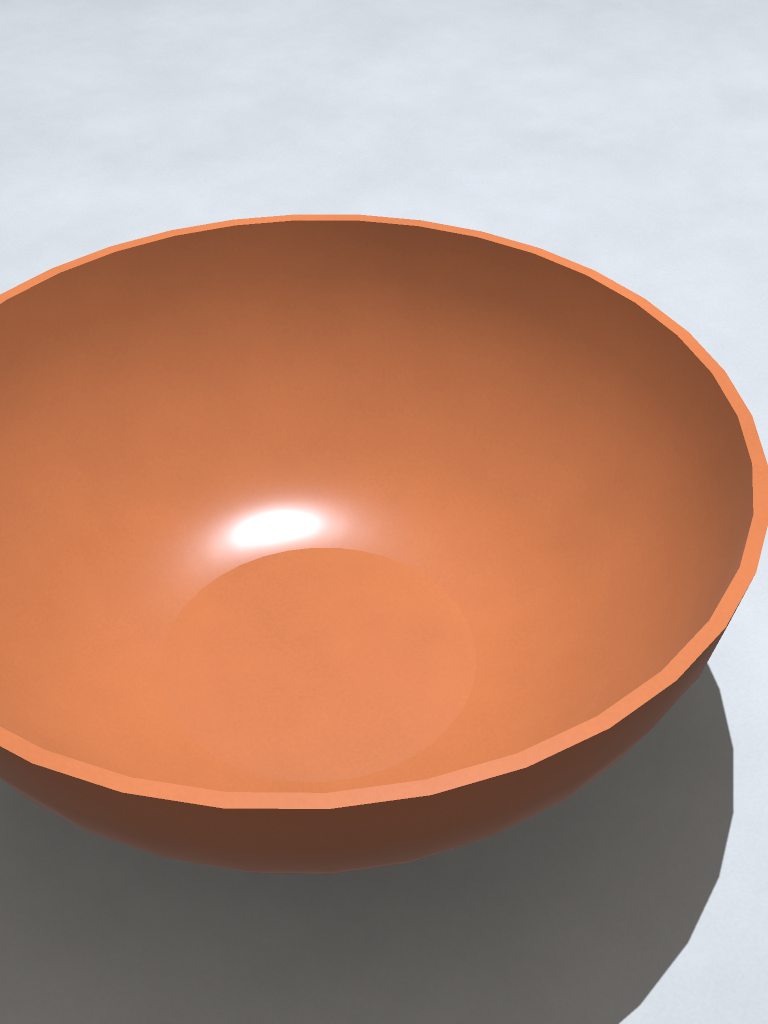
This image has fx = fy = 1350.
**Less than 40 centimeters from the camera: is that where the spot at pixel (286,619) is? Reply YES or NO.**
YES.

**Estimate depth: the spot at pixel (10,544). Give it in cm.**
30.7 centimeters.

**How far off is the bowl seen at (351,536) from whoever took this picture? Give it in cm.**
34.1 centimeters.

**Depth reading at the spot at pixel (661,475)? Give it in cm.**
30.3 centimeters.

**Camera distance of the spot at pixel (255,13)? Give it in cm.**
61.4 centimeters.

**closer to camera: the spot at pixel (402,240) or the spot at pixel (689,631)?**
The spot at pixel (689,631).

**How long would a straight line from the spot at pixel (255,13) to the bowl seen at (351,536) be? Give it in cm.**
36.2 centimeters.

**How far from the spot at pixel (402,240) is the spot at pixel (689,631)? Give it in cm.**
12.9 centimeters.

